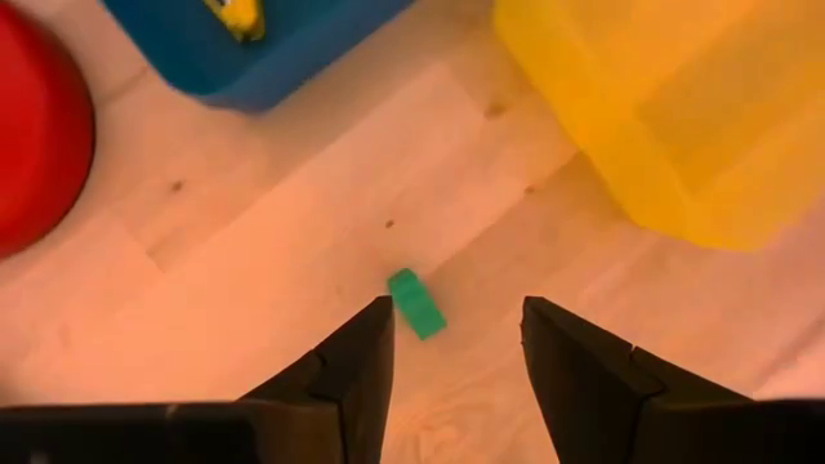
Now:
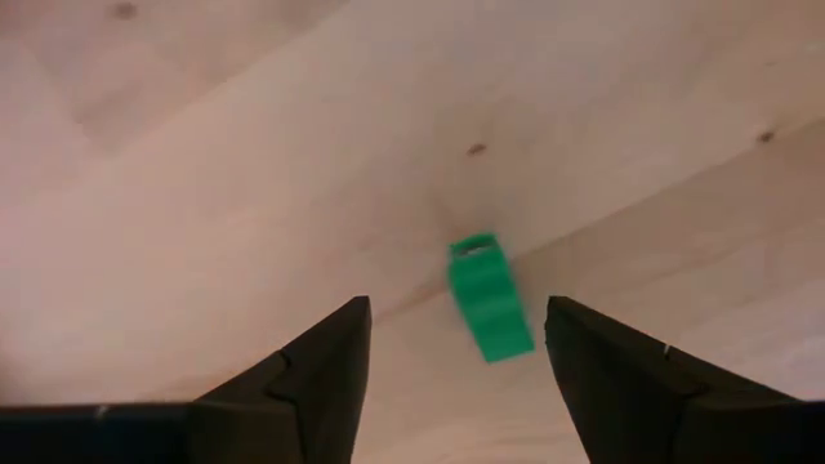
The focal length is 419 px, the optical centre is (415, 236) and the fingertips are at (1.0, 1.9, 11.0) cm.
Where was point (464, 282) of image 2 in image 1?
[397, 292]
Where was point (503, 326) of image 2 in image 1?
[426, 315]
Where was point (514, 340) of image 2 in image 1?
[435, 323]
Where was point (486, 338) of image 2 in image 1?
[417, 324]
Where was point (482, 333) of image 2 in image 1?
[415, 321]
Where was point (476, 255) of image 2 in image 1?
[400, 279]
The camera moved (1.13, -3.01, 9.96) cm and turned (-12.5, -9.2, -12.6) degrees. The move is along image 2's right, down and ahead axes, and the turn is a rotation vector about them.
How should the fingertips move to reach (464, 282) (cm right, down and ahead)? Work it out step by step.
In image 1: (397, 292)
Lens distortion: small
With the camera's turn undone = (397, 292) rotated by (12.5, 9.2, 12.6) degrees = (462, 203)
Parallax in y = 203 - 282 = -79 px
Pixels from centre = 203 - 236 = -33 px
Depth = (focal length * move down - pixels from centre * move ahead) / parallax = (419 * (-3.01) - (-33) * 9.96) / (-79) = (-1261.19 - (-328.68)) / (-79) = -932.51 / (-79) = 11.8 cm
Right of the camera = (x - centre x) * depth / focal length = (464 - 415) * 11.8 / 419 = 1.4 cm
Down from the camera = (y - centre y) * depth / focal length = (282 - 236) * 11.8 / 419 = 1.3 cm
Offset = (right, down, depth) - fingertips = (1.4, 1.3, 11.8) - (1.0, 1.9, 11.0) = (0.4, -0.6, 0.8) cm
Between the fingers? maybe
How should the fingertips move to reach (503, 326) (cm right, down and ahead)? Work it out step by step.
In image 1: (426, 315)
Lens distortion: small
With the camera's turn undone = (426, 315) rotated by (12.5, 9.2, 12.6) degrees = (486, 232)
Parallax in y = 232 - 326 = -94 px
Pixels from centre = 232 - 236 = -4 px
Depth = (focal length * move down - pixels from centre * move ahead) / parallax = (419 * (-3.01) - (-4) * 9.96) / (-94) = (-1261.19 - (-39.84)) / (-94) = -1221.35 / (-94) = 13.0 cm
Right of the camera = (x - centre x) * depth / focal length = (503 - 415) * 13.0 / 419 = 2.7 cm
Down from the camera = (y - centre y) * depth / focal length = (326 - 236) * 13.0 / 419 = 2.8 cm
Offset = (right, down, depth) - fingertips = (2.7, 2.8, 13.0) - (1.0, 1.9, 11.0) = (1.7, 0.9, 2.0) cm
Between the fingers? no
